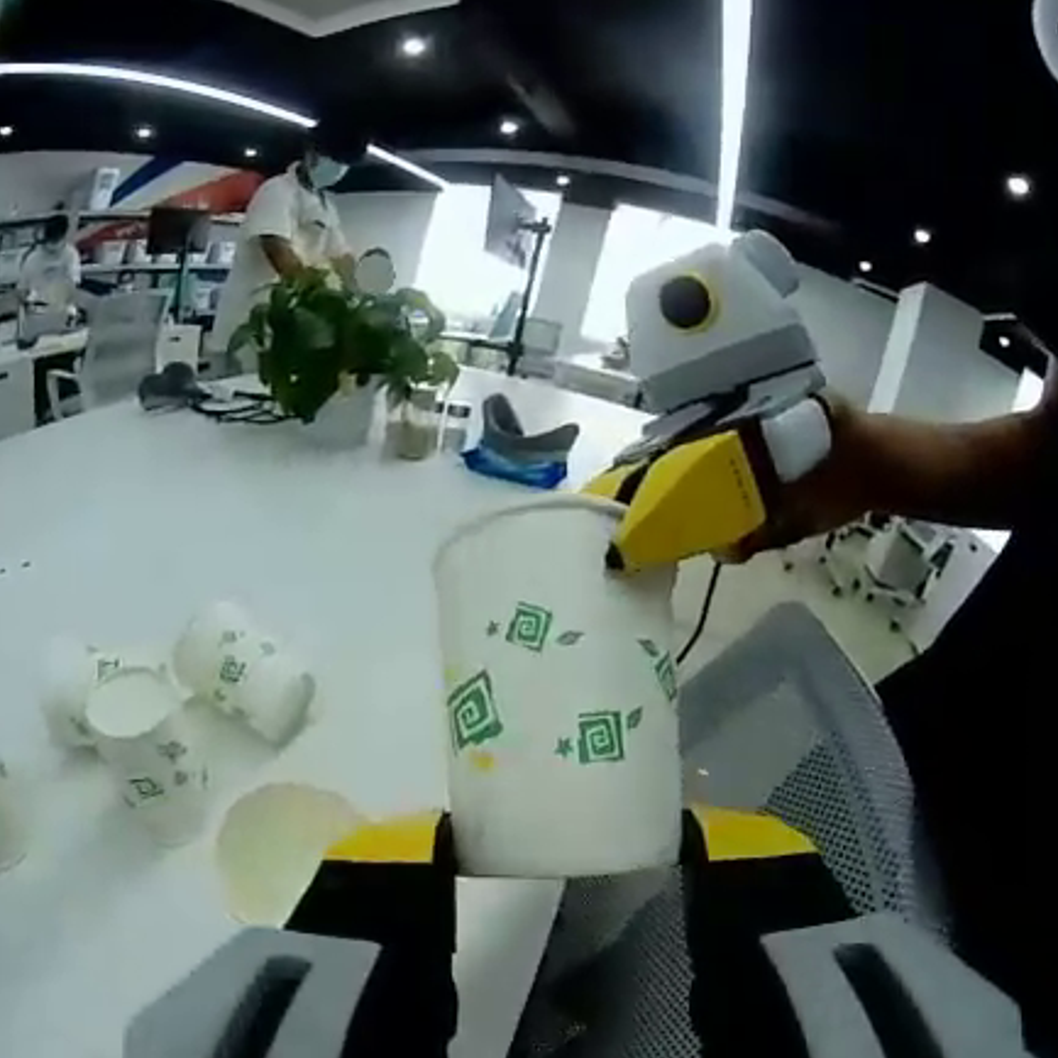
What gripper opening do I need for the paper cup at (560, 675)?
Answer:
around 0.051m
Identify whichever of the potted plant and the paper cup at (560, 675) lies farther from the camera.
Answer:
the potted plant
